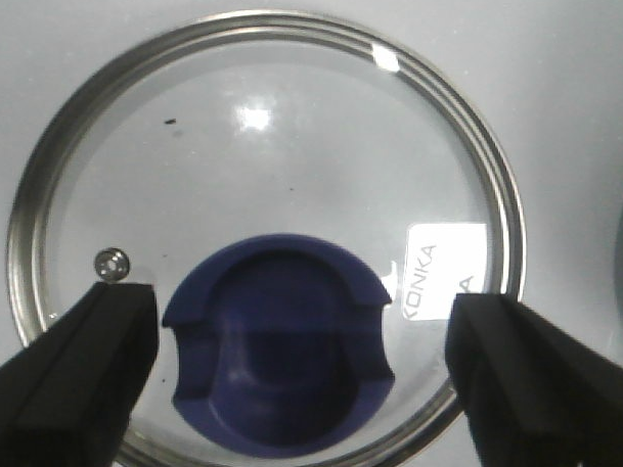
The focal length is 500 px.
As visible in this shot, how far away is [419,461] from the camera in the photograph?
0.676 ft

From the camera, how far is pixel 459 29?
0.164 m

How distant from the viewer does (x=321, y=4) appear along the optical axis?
158 millimetres

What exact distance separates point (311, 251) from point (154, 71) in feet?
0.277

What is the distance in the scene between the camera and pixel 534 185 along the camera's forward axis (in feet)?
0.597

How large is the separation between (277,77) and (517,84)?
82 millimetres

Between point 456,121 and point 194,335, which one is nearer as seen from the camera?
point 194,335

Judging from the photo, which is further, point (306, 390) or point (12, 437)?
point (306, 390)

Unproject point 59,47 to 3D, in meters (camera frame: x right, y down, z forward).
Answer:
(-0.078, -0.058, 0.154)

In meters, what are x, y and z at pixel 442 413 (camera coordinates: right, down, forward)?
(0.050, 0.068, 0.196)

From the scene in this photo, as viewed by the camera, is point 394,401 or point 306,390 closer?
point 306,390

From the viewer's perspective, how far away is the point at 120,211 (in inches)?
6.68

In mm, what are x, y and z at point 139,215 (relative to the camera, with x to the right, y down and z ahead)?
(-58, -6, 171)

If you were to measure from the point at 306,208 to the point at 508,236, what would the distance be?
0.074m

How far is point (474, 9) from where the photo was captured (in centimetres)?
16.3

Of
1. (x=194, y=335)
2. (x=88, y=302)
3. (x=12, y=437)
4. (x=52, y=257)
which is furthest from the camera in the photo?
(x=52, y=257)

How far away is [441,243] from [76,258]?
12.8cm

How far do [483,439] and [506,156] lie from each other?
11.2cm

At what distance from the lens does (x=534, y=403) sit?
0.080 metres

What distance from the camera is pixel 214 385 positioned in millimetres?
129

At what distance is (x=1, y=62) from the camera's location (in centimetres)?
15.4

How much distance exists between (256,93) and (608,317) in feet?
0.519

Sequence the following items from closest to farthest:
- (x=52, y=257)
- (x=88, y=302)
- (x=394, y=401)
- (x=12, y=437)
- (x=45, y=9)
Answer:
(x=12, y=437), (x=88, y=302), (x=45, y=9), (x=52, y=257), (x=394, y=401)
